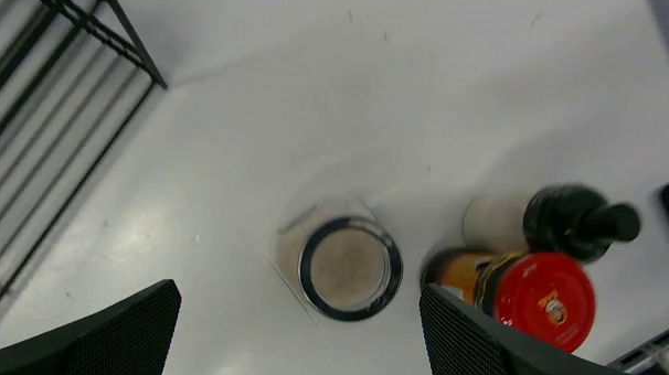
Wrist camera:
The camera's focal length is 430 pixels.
[INFO] gripper advance to level with the rack at pixel (56, 83): 222 mm
[INFO] fingertips to the red-lidded brown jar at pixel (540, 295): 175 mm
[INFO] L/R of the rack at pixel (56, 83) w.r.t. gripper: left
